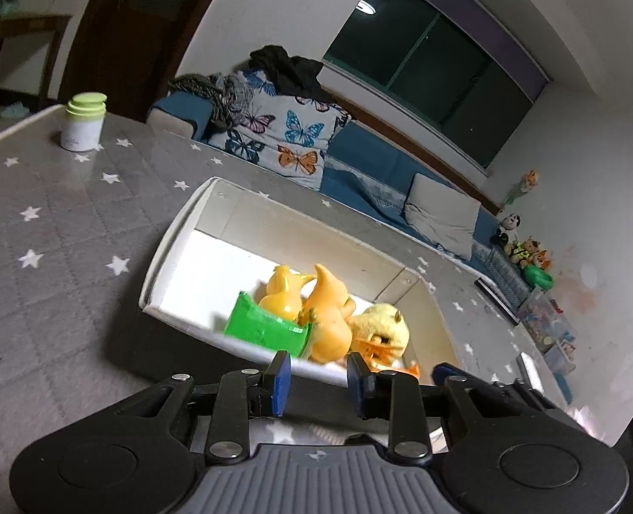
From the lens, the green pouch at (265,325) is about 23.1 cm away.
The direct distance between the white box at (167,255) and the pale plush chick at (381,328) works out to 19.8 cm.
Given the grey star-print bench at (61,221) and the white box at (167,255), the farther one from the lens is the grey star-print bench.
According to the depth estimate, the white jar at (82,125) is 31.2 cm from the camera.
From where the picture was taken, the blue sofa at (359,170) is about 195.3 cm away.
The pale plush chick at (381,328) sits 28.8 cm from the camera.
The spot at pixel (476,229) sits 231.1 cm from the camera.
